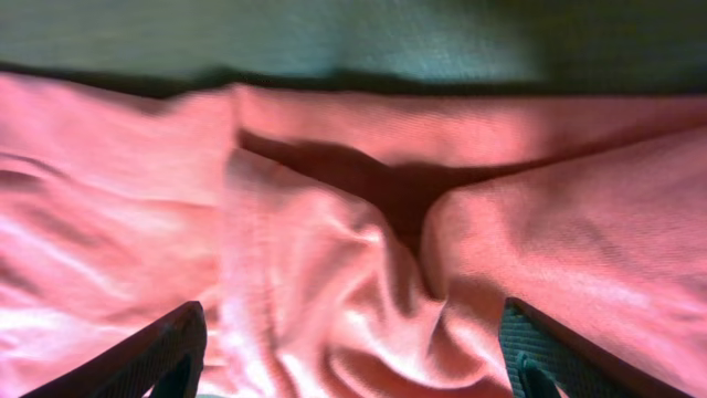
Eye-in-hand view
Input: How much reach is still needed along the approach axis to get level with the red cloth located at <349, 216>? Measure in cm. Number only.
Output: 3.3
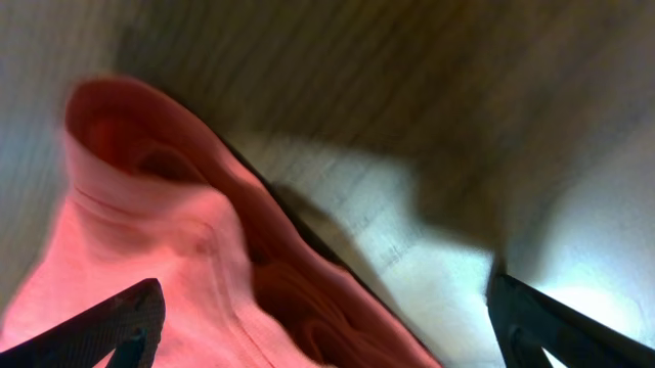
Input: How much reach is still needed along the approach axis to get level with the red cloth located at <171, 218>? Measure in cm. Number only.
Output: 1.9
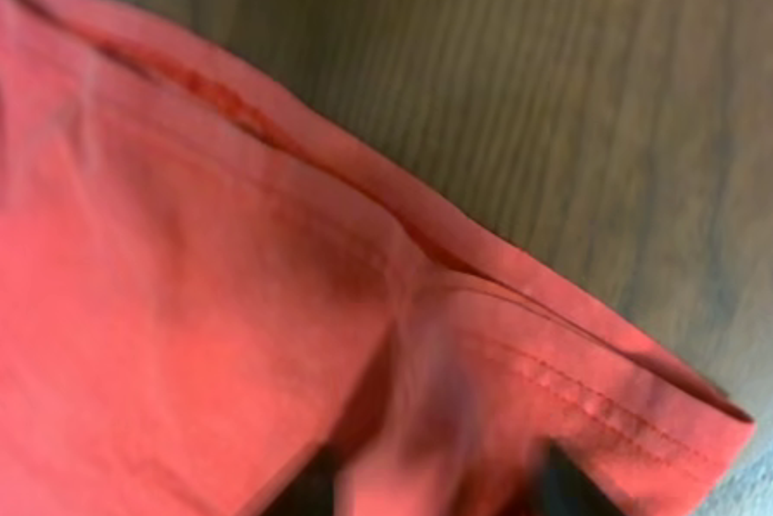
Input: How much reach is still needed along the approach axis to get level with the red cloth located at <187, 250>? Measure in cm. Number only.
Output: 11.1
